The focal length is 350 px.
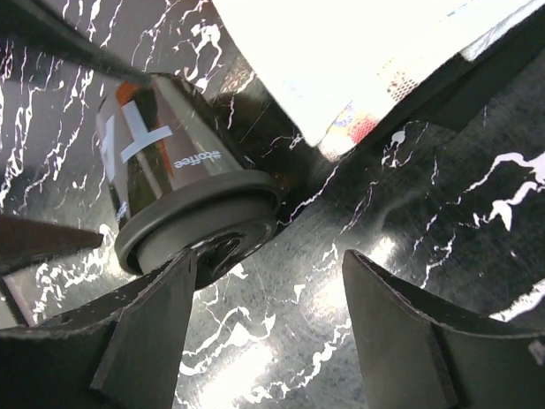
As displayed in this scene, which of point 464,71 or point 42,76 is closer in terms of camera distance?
point 464,71

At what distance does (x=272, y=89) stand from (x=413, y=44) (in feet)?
0.26

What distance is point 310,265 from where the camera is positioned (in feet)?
0.67

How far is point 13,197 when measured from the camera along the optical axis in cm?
38.7

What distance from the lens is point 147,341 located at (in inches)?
3.59

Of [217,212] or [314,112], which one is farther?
[314,112]

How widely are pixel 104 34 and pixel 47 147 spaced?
13.4cm

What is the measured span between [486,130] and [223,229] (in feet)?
0.40

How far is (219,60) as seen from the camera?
21.9 cm

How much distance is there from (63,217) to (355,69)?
317 mm

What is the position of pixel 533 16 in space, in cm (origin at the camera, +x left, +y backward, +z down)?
(-9.7, -12.9, -7.0)

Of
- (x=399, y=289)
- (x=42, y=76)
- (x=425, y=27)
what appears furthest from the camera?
(x=42, y=76)

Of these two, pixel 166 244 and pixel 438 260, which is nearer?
pixel 166 244

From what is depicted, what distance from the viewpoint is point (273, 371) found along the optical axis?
229 mm

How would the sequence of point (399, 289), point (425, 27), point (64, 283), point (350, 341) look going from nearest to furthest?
point (399, 289) < point (425, 27) < point (350, 341) < point (64, 283)

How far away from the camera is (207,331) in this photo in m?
0.26

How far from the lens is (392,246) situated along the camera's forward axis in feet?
0.59

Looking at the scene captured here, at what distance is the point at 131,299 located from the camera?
3.58 inches

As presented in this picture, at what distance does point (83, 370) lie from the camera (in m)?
0.06

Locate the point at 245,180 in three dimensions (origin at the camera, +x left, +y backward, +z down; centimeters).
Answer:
(1.2, -14.8, -1.0)

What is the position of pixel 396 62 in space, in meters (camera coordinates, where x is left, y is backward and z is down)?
(-0.047, -0.131, -0.054)

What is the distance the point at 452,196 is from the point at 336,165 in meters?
0.06

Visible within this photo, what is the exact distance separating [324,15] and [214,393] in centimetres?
26.2
